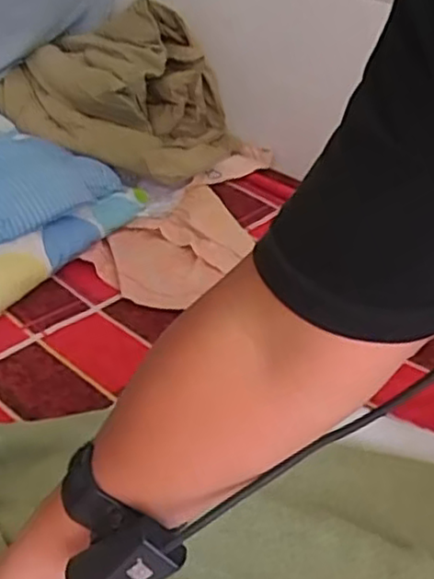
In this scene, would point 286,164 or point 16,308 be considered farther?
point 286,164

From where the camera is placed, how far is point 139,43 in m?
1.407

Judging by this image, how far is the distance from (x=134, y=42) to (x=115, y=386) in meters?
0.804

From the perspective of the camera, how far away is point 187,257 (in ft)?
3.965

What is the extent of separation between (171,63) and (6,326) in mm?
668

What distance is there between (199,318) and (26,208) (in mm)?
851

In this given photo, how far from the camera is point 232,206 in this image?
4.385 ft

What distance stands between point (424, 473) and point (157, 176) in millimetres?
883

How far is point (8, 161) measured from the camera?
3.824ft

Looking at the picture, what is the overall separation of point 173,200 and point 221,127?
25.3cm

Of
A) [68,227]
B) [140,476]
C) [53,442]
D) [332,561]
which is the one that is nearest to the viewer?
[140,476]

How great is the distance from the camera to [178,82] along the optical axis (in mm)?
1376

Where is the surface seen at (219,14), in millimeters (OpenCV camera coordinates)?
(4, -563, 1372)

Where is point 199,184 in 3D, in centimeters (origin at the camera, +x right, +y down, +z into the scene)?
(-3.8, -21.7, 138.5)

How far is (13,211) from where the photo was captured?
3.608ft

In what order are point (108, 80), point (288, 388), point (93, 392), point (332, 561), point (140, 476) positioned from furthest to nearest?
1. point (108, 80)
2. point (93, 392)
3. point (332, 561)
4. point (140, 476)
5. point (288, 388)

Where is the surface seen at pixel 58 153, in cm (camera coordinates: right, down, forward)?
(-31.0, -26.6, 129.0)

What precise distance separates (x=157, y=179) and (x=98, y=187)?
5.91 inches

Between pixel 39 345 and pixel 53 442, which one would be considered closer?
pixel 53 442

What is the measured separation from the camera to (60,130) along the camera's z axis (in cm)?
137.8

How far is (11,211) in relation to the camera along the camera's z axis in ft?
3.605

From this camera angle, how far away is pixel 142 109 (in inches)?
53.66
